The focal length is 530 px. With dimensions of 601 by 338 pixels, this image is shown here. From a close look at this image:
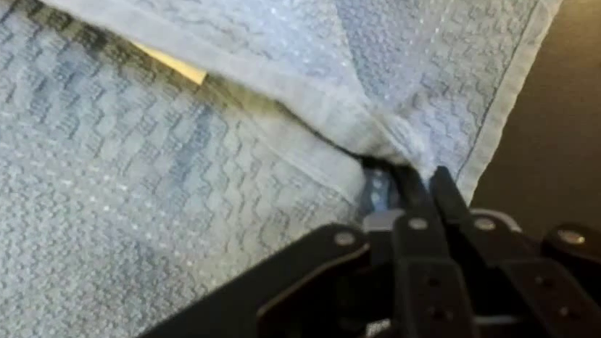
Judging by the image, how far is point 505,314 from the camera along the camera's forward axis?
4.03 inches

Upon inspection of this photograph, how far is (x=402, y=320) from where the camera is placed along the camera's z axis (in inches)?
3.48

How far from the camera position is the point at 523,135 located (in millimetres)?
266

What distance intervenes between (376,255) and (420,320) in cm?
3.8

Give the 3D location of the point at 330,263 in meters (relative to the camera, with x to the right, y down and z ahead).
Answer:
(0.007, 0.020, 0.113)

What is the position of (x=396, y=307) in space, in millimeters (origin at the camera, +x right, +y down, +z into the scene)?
(17, 24, 94)

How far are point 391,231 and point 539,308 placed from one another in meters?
0.043

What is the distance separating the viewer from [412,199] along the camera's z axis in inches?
5.74

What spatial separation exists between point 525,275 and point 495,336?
0.045ft

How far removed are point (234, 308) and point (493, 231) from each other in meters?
0.064

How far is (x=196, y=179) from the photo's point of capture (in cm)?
16.2

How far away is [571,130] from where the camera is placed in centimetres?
27.6

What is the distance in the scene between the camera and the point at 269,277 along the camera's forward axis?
10.8 centimetres

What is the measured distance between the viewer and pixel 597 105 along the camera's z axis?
0.917 ft

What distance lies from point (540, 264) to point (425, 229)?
30 millimetres

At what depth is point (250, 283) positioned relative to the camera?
0.349ft

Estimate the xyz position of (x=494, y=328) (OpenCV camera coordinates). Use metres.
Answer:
(0.034, 0.028, 0.094)

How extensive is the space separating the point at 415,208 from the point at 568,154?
0.179 meters
